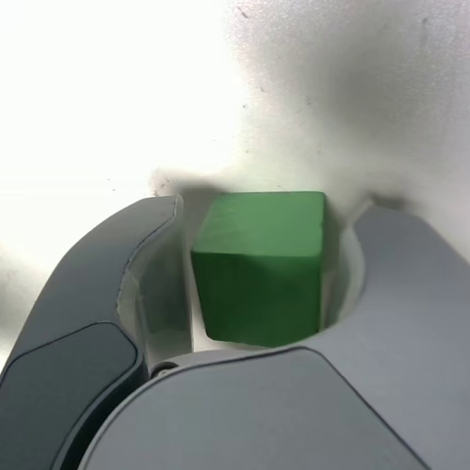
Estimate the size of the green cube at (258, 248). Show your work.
Real size ≈ 5.5 cm
Opposite edges: (258, 192), (258, 345)
Apparent size = 345 − 192 = 153 px
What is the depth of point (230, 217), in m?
0.132
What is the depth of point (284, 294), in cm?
11.7
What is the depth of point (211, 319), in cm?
13.3
